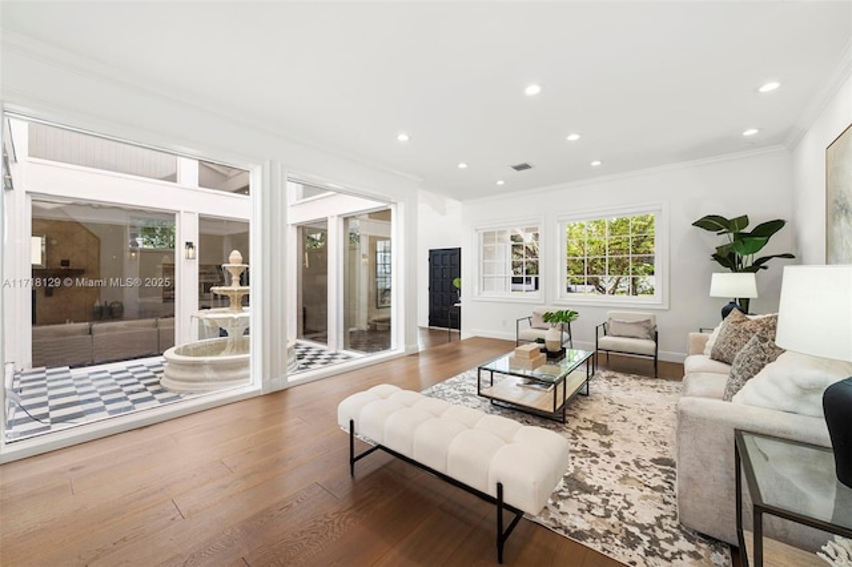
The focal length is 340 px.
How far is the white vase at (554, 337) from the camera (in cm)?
352.7
